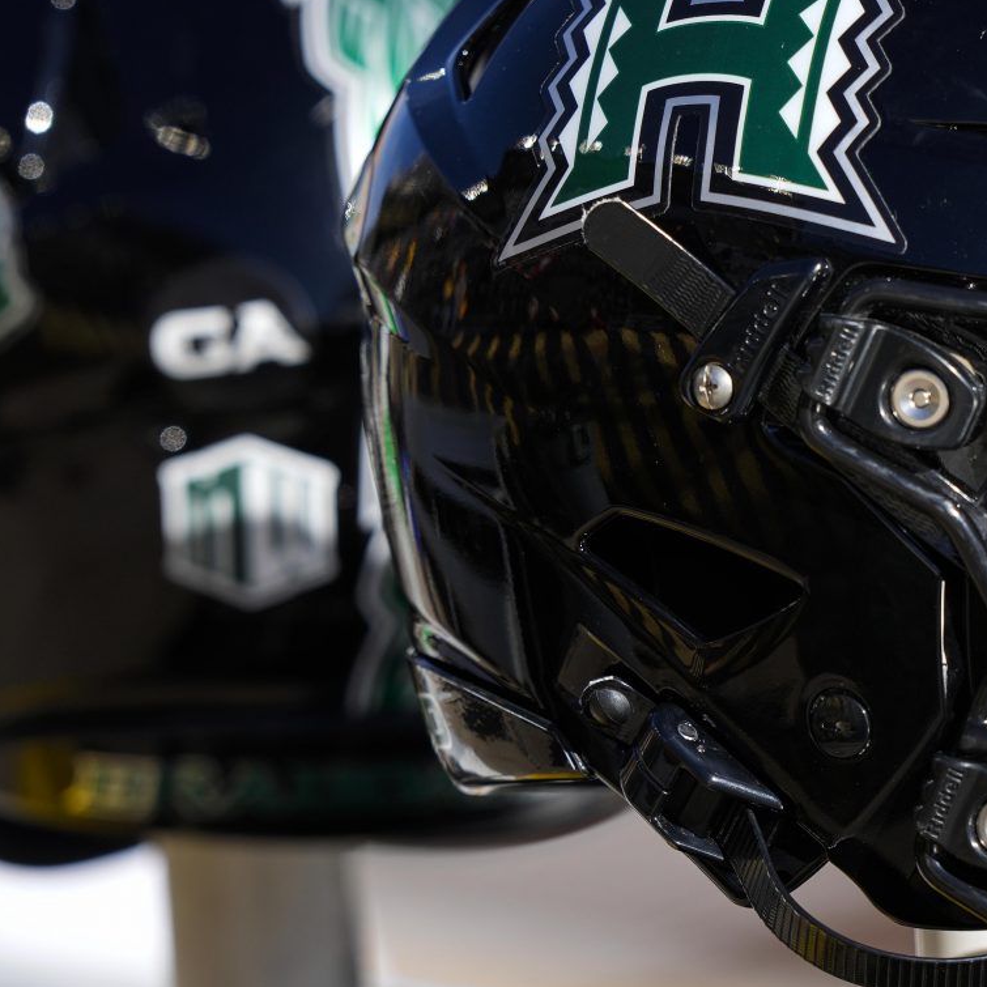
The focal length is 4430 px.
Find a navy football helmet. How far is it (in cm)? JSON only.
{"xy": [948, 296], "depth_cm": 91.8}
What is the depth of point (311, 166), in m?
1.176
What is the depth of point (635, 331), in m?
0.954
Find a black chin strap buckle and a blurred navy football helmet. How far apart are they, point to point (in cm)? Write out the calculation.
Black chin strap buckle: pixel (694, 790), depth ≈ 95.3 cm
Blurred navy football helmet: pixel (77, 311), depth ≈ 117.0 cm
Gap in the image plane ≈ 19.8 cm
Depth gap = 117.0 - 95.3 = 21.7 cm
Straight-line distance = sqrt(gap in the image plane^2 + depth gap^2) = sqrt(19.8^2 + 21.7^2) = 29.4 cm
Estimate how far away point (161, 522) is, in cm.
116.4
